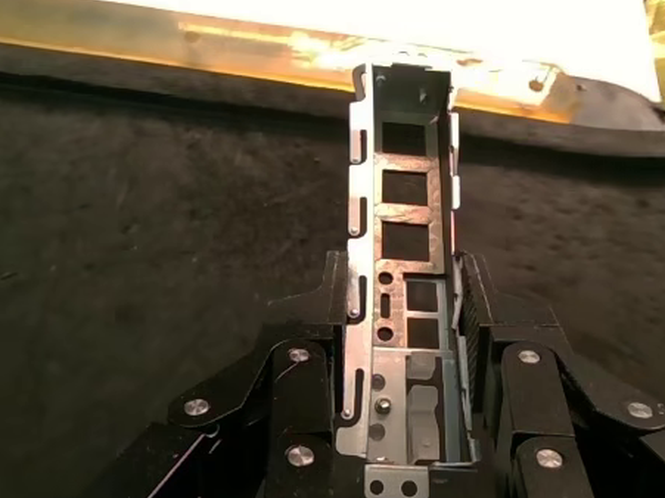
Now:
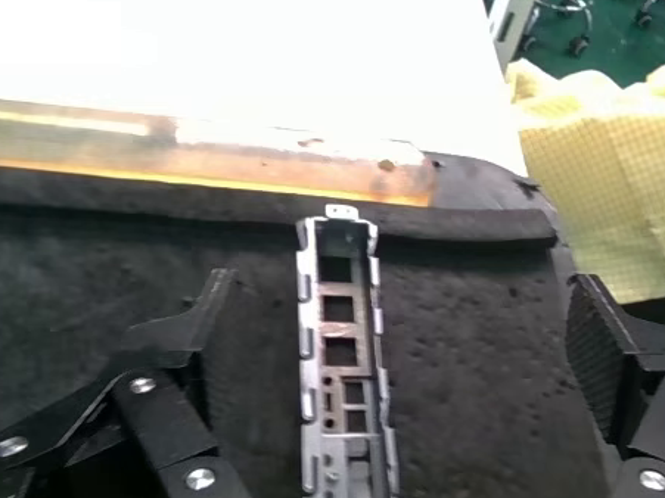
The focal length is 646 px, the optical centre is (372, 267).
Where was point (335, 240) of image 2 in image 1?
[488, 148]
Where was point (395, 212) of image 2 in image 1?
[541, 127]
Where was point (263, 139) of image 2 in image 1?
[427, 58]
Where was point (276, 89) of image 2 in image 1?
[434, 13]
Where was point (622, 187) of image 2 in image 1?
out of view
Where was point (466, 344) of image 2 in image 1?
[597, 243]
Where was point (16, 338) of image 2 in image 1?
[239, 208]
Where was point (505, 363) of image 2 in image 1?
[630, 262]
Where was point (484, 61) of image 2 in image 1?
out of view
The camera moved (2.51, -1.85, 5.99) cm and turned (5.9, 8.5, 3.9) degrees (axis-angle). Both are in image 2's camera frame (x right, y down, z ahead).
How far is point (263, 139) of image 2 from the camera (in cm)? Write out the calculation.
In image 1: (427, 58)
Lens distortion: small
Corrected for the turn = (427, 58) rotated by (-5.9, -8.5, -3.9) degrees = (319, 130)
Disparity in x = 319 - 263 = 56 px
Pixels from centre = 319 - 372 = -53 px
Depth = (focal length * move right - pixels from centre * move ahead) / disparity = (646 * 2.51 - (-53) * 5.99) / 56 = (1621.46 - (-317.47)) / 56 = 1938.93 / 56 = 34.6 cm
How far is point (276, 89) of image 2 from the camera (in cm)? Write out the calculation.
In image 1: (434, 13)
Lens distortion: small
Corrected for the turn = (434, 13) rotated by (-5.9, -8.5, -3.9) degrees = (323, 87)
Disparity in x = 323 - 276 = 47 px
Pixels from centre = 323 - 372 = -49 px
Depth = (focal length * move right - pixels from centre * move ahead) / disparity = (646 * 2.51 - (-49) * 5.99) / 47 = (1621.46 - (-293.51)) / 47 = 1914.97 / 47 = 40.7 cm
